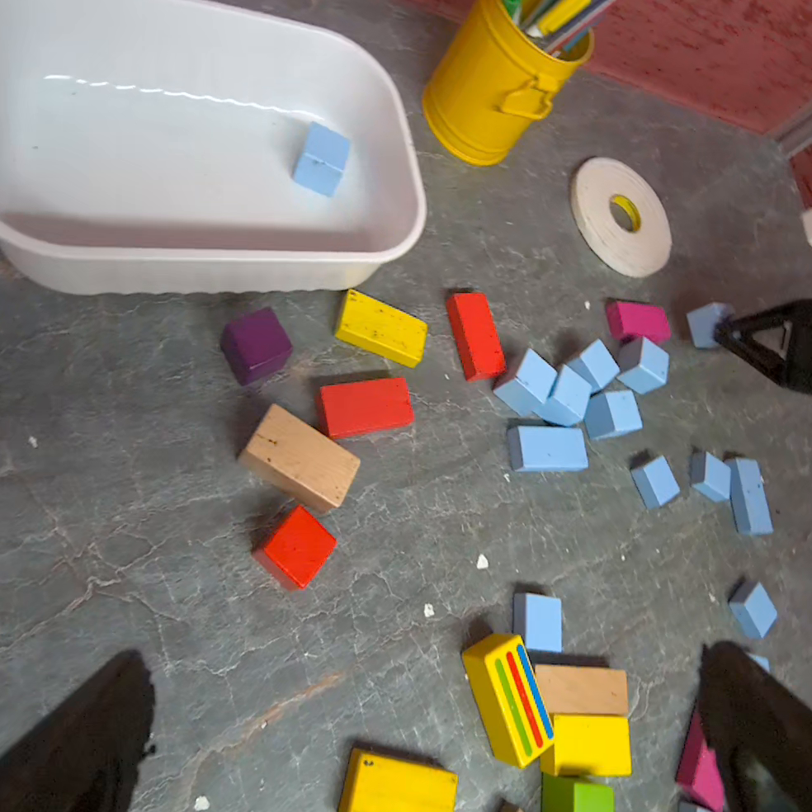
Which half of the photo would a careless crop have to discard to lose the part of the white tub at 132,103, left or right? left
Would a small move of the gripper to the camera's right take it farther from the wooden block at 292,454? yes
